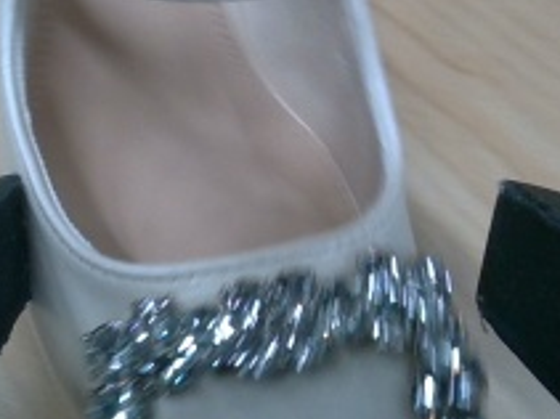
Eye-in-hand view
The depth of the surface at 322,120 is 149 millimetres.
Looking at the surface at 192,115 and the surface at 439,62, what sits nearer the lens is the surface at 192,115.
The camera sees the surface at 309,319 at a depth of 102 millimetres.
From the lens, the surface at 330,128 is about 148 millimetres away.
Comparing the surface at 272,205 and the surface at 67,295, the smaller distance from the camera belongs to the surface at 67,295.
The segment joining the surface at 439,62 and the surface at 322,120 has a length of 46 millimetres.
The real-world distance between the surface at 67,295 and the surface at 309,319 is approximately 42 millimetres.
